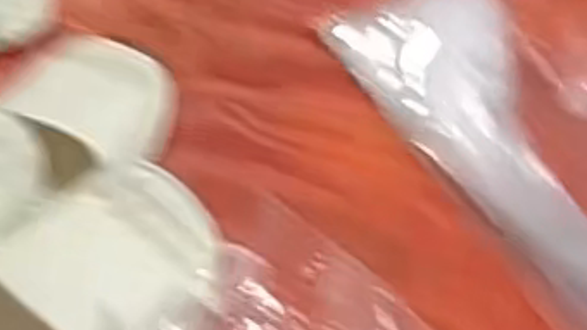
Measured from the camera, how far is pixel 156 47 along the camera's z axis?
2.539 ft

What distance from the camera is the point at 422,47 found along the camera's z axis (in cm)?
73.2

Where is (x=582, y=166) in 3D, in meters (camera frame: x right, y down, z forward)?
(0.197, 0.002, 0.706)

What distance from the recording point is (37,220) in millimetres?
608

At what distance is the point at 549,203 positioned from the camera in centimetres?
68.2

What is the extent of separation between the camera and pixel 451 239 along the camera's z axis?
679mm

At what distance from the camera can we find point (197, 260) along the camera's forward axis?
0.628 metres

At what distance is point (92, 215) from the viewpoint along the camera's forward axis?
0.625 meters

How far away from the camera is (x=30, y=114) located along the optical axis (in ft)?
2.128

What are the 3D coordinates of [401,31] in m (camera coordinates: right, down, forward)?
(0.075, -0.092, 0.731)

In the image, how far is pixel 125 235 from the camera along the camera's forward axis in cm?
62.4
